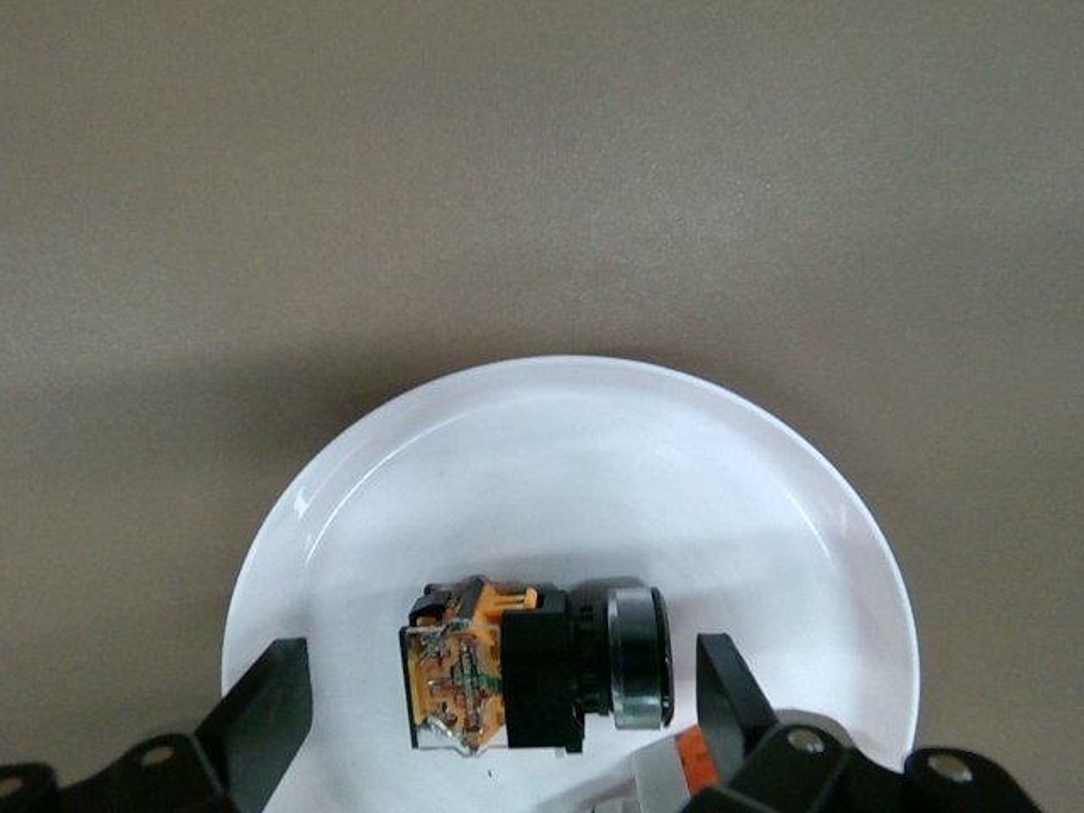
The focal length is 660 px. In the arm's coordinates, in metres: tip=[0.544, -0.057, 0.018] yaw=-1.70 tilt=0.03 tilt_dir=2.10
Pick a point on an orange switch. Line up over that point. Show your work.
Orange switch: at (534, 668)
Spot straight below the gripper: (503, 643)
Offset right in the image ≈ 0.008 m
Offset up in the image ≈ -0.006 m
Image right, in the arm's axes = (cos(yaw), sin(yaw)) = (cos(-1.70), sin(-1.70)) = (-0.129, -0.992)
Image up, in the arm's axes = (-sin(yaw), cos(yaw)) = (0.992, -0.129)
Move = offset right × image right + offset up × image up = 0.008 × (-0.129, -0.992) + (-0.006) × (0.992, -0.129) = (-0.007, -0.007) m
Goal = tip + move = (0.544, -0.057) + (-0.007, -0.007) = (0.537, -0.064) m
Distance to move = √((-0.007)² + (-0.007)²) = 0.010 m
Lined up before moving (within 0.02 m)? 0.010 < 0.02, so yes
